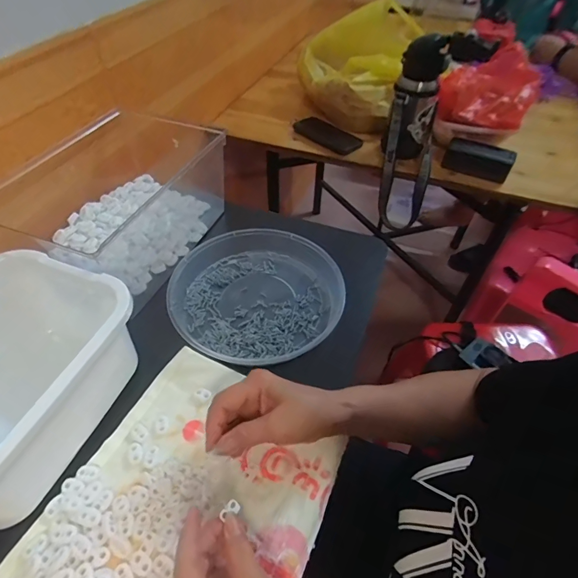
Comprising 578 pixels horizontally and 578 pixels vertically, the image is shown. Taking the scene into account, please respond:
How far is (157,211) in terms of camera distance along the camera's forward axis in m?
0.634

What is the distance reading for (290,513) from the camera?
1.192 ft

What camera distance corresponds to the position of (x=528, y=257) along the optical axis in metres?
1.374

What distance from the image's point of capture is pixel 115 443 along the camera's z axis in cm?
40.6

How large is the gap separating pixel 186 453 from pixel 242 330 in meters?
0.165

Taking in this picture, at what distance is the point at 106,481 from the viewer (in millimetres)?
381

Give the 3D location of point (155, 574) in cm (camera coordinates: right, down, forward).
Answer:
(-11.7, 24.9, 33.0)

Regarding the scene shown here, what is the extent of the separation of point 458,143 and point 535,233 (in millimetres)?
760

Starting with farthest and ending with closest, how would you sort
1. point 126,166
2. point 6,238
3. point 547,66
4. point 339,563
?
point 547,66, point 126,166, point 339,563, point 6,238

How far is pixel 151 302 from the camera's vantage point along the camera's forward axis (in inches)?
21.75

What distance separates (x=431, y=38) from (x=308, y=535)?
782mm

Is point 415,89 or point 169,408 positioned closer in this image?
point 169,408

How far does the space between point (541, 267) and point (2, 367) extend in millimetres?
1136

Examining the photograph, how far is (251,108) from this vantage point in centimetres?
108.6

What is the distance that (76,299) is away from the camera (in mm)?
448

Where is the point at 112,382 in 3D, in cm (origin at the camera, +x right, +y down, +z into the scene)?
(-20.5, 10.8, 44.0)

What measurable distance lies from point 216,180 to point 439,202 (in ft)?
4.887

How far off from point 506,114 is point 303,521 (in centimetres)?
81.4

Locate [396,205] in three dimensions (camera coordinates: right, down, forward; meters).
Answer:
(0.584, -0.452, 2.046)

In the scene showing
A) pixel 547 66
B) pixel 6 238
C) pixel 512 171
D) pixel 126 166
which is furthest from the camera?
pixel 547 66

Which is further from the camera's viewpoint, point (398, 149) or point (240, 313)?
point (398, 149)

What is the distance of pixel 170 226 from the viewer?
2.034ft

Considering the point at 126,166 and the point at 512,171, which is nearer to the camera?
the point at 126,166
